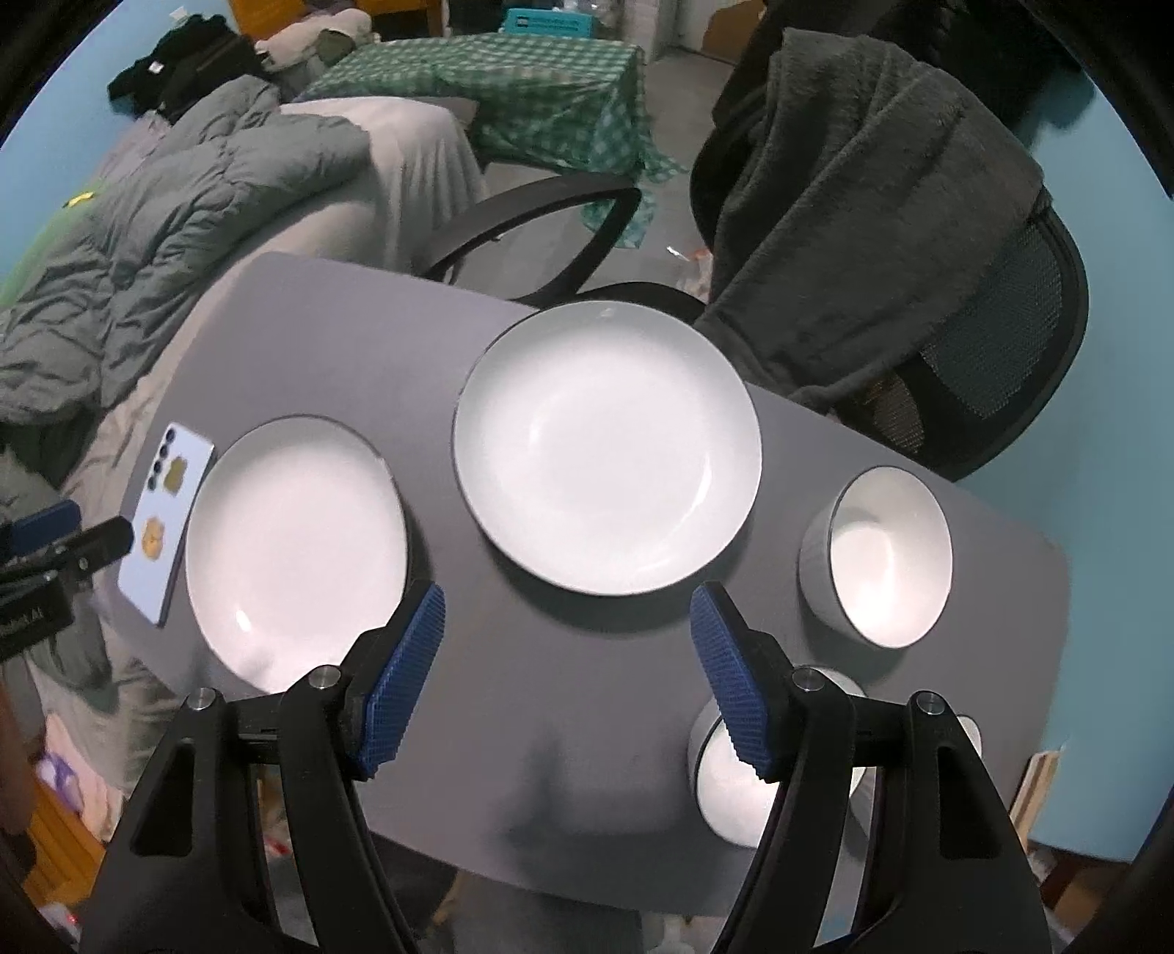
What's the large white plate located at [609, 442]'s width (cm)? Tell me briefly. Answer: Around 16.8 cm across.
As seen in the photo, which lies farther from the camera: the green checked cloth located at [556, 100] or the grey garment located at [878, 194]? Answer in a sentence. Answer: The green checked cloth is further away.
